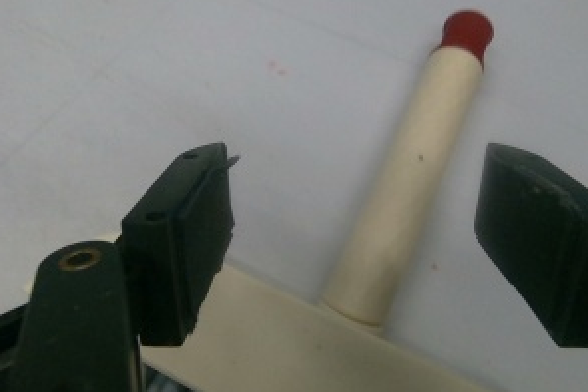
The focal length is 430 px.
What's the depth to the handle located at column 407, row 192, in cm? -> 15.4 cm or so.
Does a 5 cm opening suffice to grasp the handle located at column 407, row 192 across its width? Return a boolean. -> True
